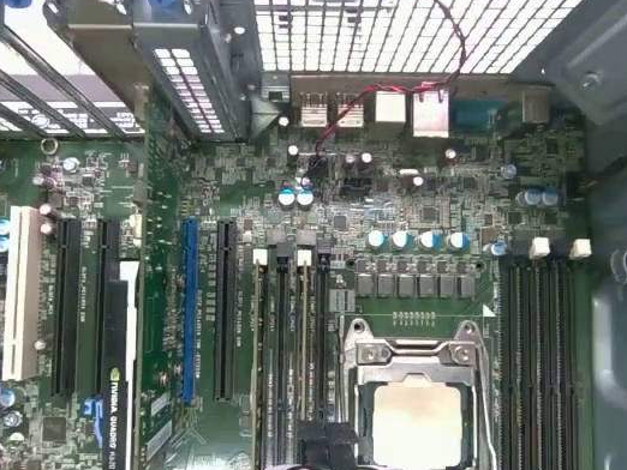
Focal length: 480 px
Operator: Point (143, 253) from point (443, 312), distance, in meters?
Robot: 0.150 meters
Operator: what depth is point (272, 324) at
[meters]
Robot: 0.239 meters
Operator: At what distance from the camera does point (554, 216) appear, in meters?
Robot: 0.250 meters
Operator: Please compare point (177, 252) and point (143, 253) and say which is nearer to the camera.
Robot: point (143, 253)
